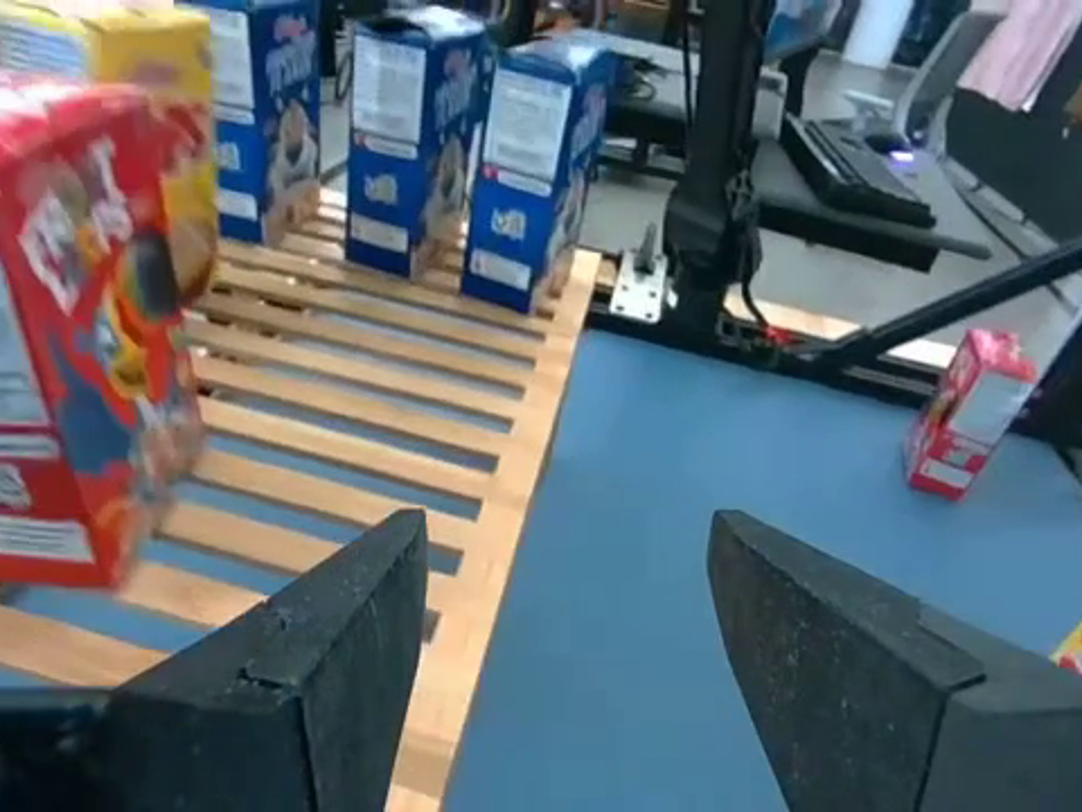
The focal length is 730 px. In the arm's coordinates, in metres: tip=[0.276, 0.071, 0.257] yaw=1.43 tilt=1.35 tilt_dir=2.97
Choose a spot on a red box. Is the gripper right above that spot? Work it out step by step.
Red box: pixel (28, 339)
Where the gripper would land: below the picture
Error right in the picture ≈ -0.111 m
Error up in the picture ≈ 0.056 m
Picture right, in the arm's axes = (cos(yaw), sin(yaw)) = (cos(1.43), sin(1.43)) = (0.140, 0.990)
Picture up, in the arm's axes = (-sin(yaw), cos(yaw)) = (-0.990, 0.140)
Move = error right × picture right + error up × picture up = -0.111 × (0.140, 0.990) + 0.056 × (-0.990, 0.140) = (-0.071, -0.102) m
Target = tip + move = (0.276, 0.071) + (-0.071, -0.102) = (0.205, -0.031) m
Distance to move = √((-0.071)² + (-0.102)²) = 0.124 m
Lined up (within 0.02 m)? 0.124 ≥ 0.02, so no
